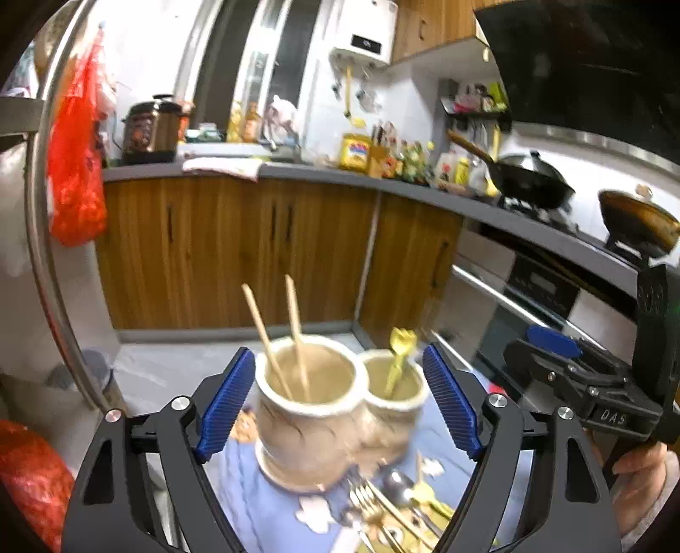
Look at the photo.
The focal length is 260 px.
the spot at pixel [213, 362] camera distance	3.3 ft
camera-to-spot at pixel [417, 124] distance	4.2 ft
more distant: the spot at pixel [367, 320] or the spot at pixel [187, 191]	the spot at pixel [367, 320]
lens-to-spot at pixel [436, 131] distance	4.3 ft
farther one between the spot at pixel [361, 78] and the spot at pixel [469, 304]	the spot at pixel [361, 78]
